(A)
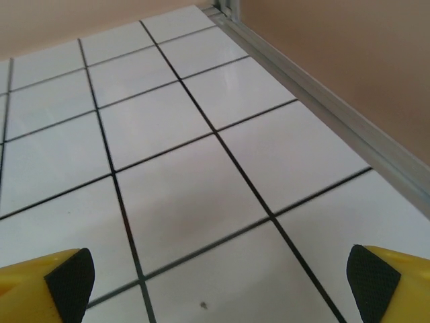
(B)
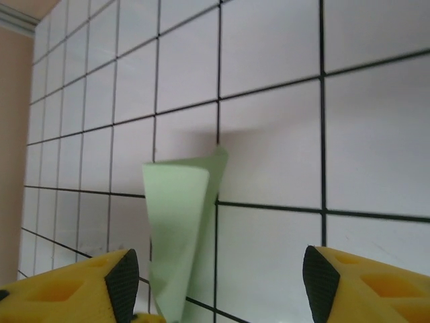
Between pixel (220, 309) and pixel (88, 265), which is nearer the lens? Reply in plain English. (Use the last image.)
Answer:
pixel (88, 265)
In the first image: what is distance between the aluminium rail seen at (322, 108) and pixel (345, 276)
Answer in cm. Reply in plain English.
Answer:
Close to 16.0 cm.
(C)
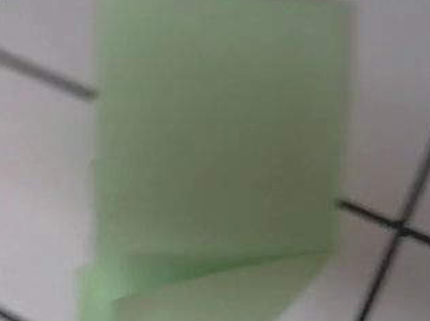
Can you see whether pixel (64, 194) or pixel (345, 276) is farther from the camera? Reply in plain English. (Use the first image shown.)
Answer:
Probably pixel (64, 194).
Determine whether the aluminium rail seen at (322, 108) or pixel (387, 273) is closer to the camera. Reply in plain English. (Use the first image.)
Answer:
Pretty sure it's pixel (387, 273).
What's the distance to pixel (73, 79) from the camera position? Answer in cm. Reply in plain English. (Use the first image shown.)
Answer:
33.9 cm from the camera.
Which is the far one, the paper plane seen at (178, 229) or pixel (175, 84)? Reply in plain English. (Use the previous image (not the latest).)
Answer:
It would be pixel (175, 84).
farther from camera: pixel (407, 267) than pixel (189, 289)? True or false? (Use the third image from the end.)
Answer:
false
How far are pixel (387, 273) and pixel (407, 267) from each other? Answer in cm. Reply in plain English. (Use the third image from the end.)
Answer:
I'd say 0.5 cm.
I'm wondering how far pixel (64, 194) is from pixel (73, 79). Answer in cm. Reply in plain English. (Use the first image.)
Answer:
They're about 18.3 cm apart.
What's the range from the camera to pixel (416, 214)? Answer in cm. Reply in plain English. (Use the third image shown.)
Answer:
Pixel (416, 214) sits about 22.6 cm away.
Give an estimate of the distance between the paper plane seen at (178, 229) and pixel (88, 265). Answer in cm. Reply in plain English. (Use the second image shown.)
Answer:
The distance is about 16.5 cm.
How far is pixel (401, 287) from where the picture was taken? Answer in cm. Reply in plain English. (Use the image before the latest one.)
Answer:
6.6 cm from the camera.
